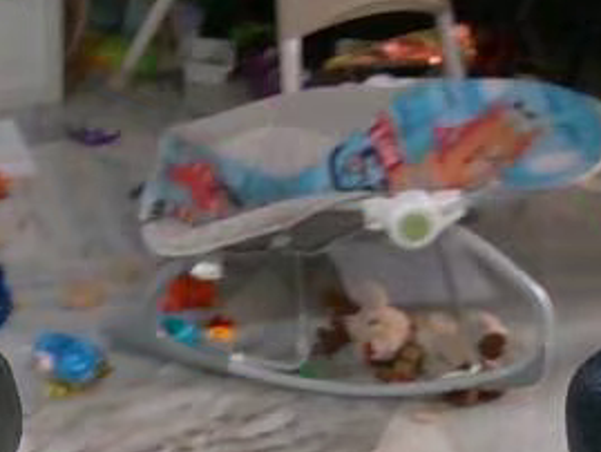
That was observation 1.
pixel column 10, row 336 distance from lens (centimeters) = 125
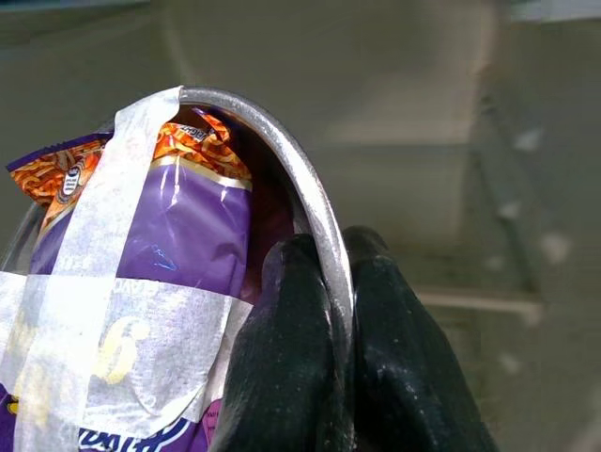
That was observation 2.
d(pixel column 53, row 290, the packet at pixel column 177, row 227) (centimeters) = 4
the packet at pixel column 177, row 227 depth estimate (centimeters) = 10
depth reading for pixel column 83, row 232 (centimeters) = 11
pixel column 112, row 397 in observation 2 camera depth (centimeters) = 9
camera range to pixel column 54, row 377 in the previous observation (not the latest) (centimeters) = 116
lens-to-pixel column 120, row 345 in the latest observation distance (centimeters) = 9
